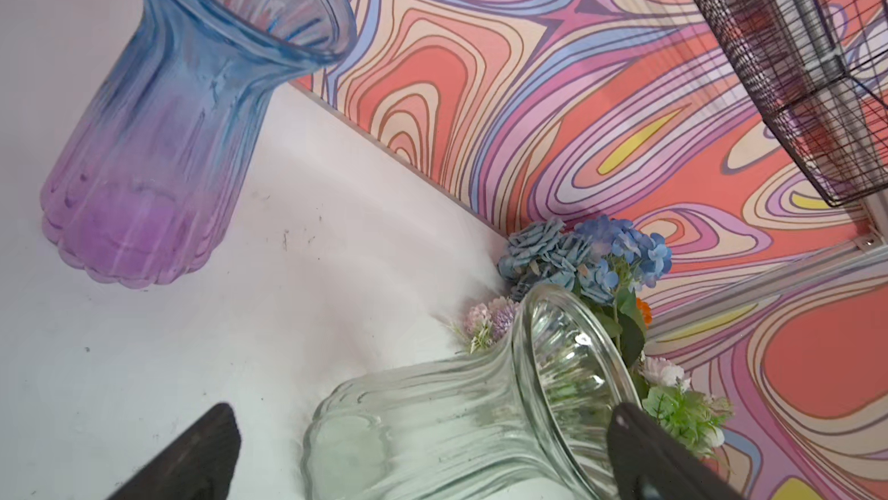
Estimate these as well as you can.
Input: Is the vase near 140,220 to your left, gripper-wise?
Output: yep
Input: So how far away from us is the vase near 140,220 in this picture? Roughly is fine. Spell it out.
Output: two hundred seventeen millimetres
